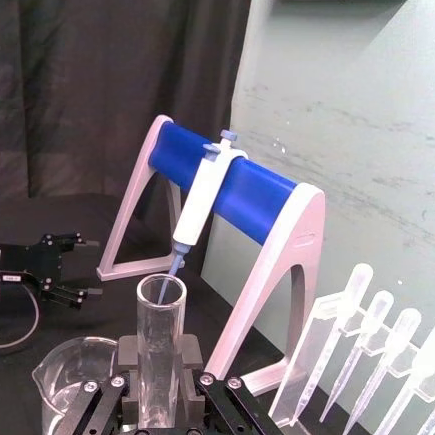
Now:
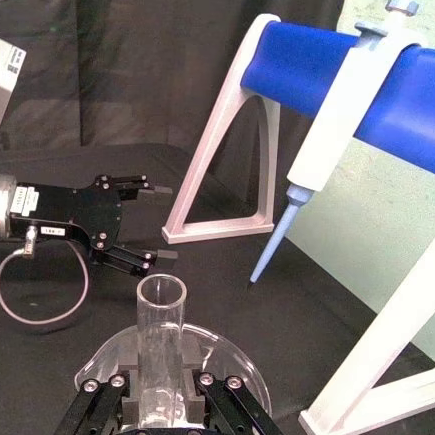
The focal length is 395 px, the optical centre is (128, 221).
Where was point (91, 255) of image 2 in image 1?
[40, 294]
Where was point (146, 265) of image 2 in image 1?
[80, 300]
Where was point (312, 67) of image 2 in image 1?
[189, 160]
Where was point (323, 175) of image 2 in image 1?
[195, 235]
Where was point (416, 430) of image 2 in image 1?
[264, 402]
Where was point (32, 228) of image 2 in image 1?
out of view
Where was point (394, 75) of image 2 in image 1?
[230, 174]
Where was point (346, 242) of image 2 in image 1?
[251, 270]
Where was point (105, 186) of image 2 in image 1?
[49, 243]
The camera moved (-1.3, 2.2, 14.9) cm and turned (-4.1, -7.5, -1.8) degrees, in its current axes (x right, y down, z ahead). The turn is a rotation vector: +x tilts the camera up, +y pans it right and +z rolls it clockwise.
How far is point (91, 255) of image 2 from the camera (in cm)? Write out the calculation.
Same point in image 1: (40, 294)
Lens distortion: small
With the camera's turn undone = (40, 294) rotated by (4.1, 7.5, 1.8) degrees = (92, 262)
Shift in y = 262 - 255 = 7 px, too small to triangulate
Depth: about 34.1 cm
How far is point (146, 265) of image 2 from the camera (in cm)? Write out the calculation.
Same point in image 1: (80, 300)
Lens distortion: small
With the camera's turn undone = (80, 300) rotated by (4.1, 7.5, 1.8) degrees = (130, 270)
Shift in x = 130 - 146 = -16 px
Pixels from centre = 130 - 128 = 2 px
Depth = (focal length * move right - pixels from centre * move ahead) / shift = (395 * (-1.3) - 2 * 14.9) / (-16) = (-513.5 - 29.8) / (-16) = -543.3 / (-16) = 34.0 cm
